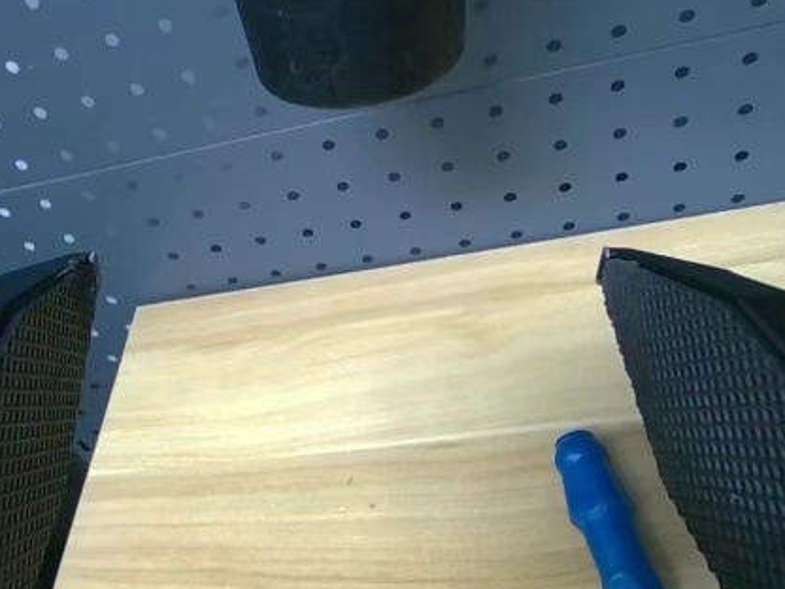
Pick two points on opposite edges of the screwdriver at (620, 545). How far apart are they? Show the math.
Real span ≈ 1.7 cm
Opposite edges: (593, 556), (643, 537)
Span in pixels = √((643 − 593)² + (556 − 537)²) = 53 px
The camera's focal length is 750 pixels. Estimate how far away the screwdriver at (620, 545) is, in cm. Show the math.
Depth = focal length × real span / span in pixels = 750 × 1.7 / 53 = 24.1 cm
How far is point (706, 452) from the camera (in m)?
0.08
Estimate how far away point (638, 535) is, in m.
0.24
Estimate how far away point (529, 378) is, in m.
0.31
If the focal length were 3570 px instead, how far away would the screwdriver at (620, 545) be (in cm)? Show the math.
Depth = focal length × real span / span in pixels = 3570 × 1.7 / 53 = 114.5 cm
